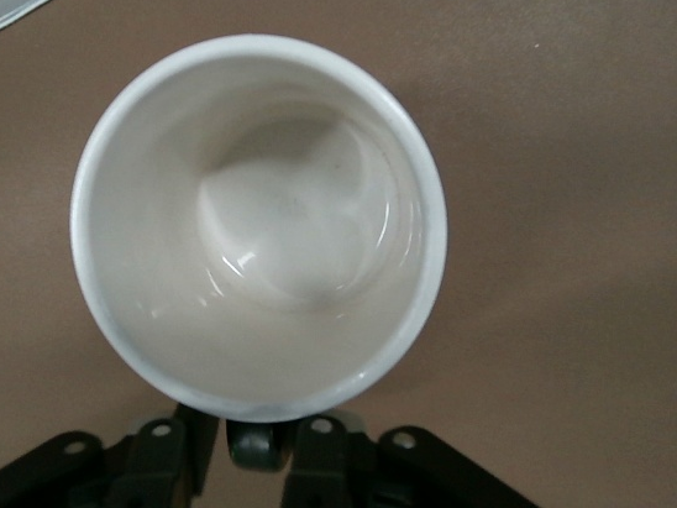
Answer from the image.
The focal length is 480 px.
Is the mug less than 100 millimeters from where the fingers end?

Yes.

